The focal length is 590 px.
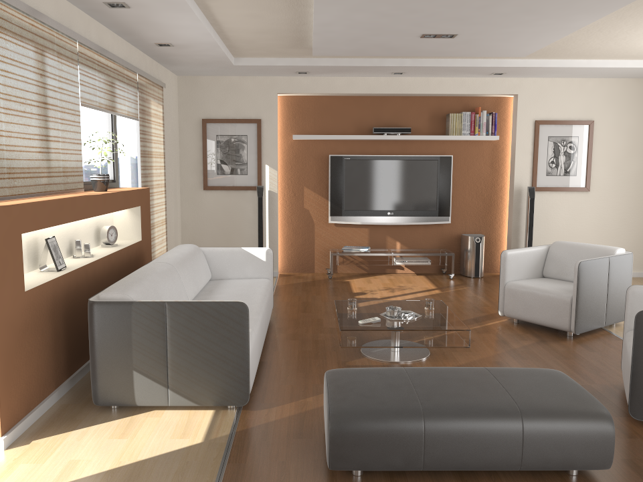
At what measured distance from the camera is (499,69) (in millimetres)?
6793

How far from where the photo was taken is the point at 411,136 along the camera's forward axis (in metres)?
7.51

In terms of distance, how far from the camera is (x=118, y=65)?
5.00 m

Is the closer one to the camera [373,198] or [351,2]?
[351,2]

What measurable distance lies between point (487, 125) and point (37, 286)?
5.86 m

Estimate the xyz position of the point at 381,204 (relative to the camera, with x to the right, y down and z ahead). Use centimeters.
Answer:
(78, -47, 771)

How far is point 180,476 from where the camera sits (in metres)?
2.70

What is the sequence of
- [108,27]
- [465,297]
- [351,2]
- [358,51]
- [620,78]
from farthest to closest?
[620,78] > [465,297] > [358,51] > [108,27] > [351,2]

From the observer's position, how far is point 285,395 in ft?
12.0

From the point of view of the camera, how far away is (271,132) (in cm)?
741

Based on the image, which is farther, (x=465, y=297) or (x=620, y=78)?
(x=620, y=78)

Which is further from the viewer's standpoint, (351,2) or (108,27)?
(108,27)

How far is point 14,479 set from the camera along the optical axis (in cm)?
266

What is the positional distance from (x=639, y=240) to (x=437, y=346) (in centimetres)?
493

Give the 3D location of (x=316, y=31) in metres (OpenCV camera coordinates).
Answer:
(-0.04, -1.73, 4.89)

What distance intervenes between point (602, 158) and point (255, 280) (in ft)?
16.0

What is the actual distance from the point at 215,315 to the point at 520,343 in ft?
8.79

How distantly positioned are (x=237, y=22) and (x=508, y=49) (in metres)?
2.54

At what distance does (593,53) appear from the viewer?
245 inches

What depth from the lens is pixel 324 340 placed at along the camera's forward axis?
4.83m

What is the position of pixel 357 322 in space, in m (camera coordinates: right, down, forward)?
(0.26, 0.58, 4.25)

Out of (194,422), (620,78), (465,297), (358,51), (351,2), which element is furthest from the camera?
(620,78)

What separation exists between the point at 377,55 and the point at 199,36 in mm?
1825
